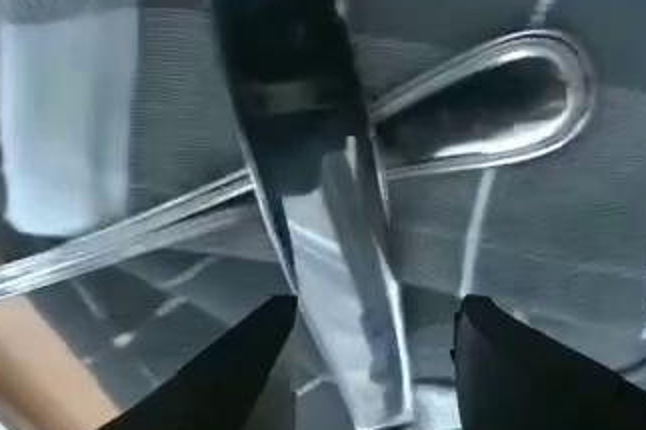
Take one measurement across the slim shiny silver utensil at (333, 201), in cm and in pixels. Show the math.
Real span ≈ 1.9 cm
Edges: (264, 219), (384, 189)
Span in pixels = √((384 - 264)² + (219 - 189)²) = 124 px
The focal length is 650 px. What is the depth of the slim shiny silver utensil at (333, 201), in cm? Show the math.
Distance = focal length · real span / span in pixels = 650 · 1.9 / 124 = 10.0 cm
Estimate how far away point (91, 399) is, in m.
0.139
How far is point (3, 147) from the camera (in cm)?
9.9
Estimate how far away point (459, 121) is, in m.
0.100
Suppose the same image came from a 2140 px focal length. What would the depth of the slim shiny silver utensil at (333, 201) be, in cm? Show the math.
Distance = focal length · real span / span in pixels = 2140 · 1.9 / 124 = 32.8 cm
